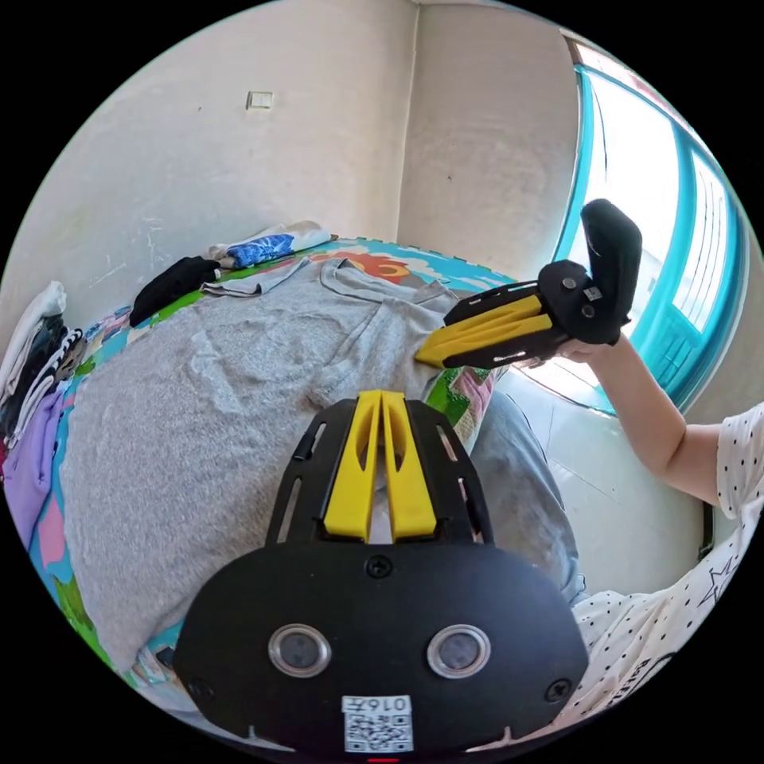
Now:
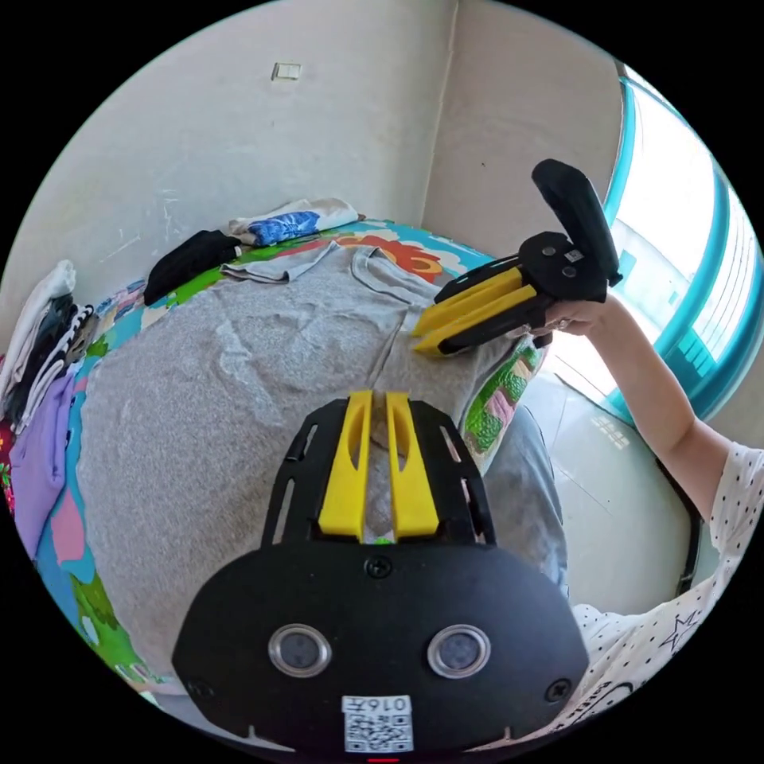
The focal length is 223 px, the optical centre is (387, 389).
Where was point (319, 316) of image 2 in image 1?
[285, 318]
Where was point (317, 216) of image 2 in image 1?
[291, 238]
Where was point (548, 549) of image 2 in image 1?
[552, 537]
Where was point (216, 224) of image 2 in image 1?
[198, 251]
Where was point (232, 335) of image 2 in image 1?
[205, 341]
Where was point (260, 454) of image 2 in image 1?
[216, 439]
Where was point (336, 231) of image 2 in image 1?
[310, 251]
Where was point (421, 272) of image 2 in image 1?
[387, 276]
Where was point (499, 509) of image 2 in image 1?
[488, 501]
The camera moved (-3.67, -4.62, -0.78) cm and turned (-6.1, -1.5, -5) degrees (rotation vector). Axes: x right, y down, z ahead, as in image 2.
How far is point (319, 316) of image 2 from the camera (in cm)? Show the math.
Same point in image 1: (285, 318)
Lens distortion: too large to triangulate
Depth by eye ≈ 30.7 cm
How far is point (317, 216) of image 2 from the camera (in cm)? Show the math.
Same point in image 1: (291, 238)
Lens distortion: too large to triangulate
Depth by eye ≈ 59.0 cm
